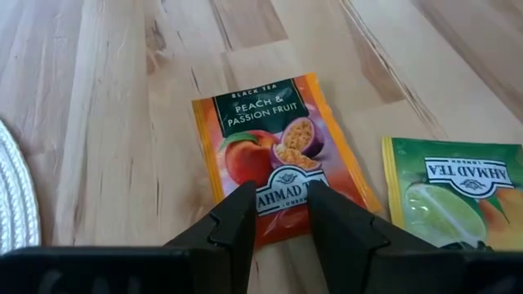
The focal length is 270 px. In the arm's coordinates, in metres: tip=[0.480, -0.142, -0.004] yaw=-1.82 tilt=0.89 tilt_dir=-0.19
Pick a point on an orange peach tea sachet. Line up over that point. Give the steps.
Orange peach tea sachet: at (274, 156)
Where the gripper would land: (287, 195)
Error right in the picture ≈ -0.005 m
Error up in the picture ≈ 0.007 m
Picture right, in the arm's axes = (cos(yaw), sin(yaw)) = (cos(-1.82), sin(-1.82)) = (-0.247, -0.969)
Picture up, in the arm's axes = (-sin(yaw), cos(yaw)) = (0.969, -0.247)
Move = error right · picture right + error up · picture up = -0.005 · (-0.247, -0.969) + 0.007 · (0.969, -0.247) = (0.008, 0.003) m
Target = tip + move = (0.480, -0.142) + (0.008, 0.003) = (0.488, -0.139) m
Distance to move = √(0.008² + 0.003²) = 0.009 m
Already lined up (within 0.02 m)? 0.009 < 0.02, so yes
